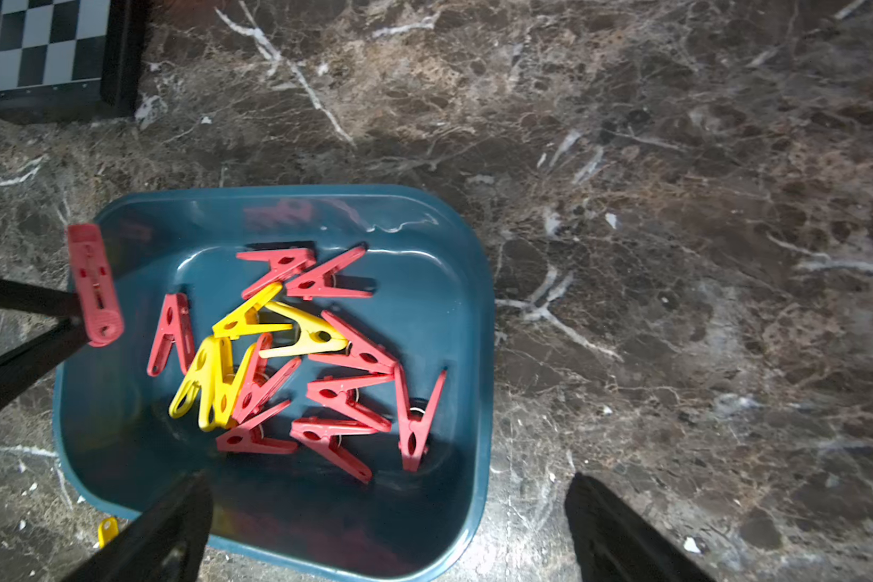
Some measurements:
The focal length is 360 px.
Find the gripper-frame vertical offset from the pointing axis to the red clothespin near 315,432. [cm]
8.6 centimeters down.
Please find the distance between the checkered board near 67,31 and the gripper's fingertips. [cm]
40.0 centimeters.
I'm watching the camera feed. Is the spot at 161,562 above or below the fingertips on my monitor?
Below.
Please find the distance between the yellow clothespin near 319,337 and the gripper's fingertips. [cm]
14.2 centimeters.
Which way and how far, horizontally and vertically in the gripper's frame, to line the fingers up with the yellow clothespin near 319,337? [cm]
4.4 centimeters left; 4.2 centimeters down.
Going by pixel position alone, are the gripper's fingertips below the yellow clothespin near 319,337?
Yes.
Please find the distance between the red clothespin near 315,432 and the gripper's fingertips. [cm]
13.6 centimeters.
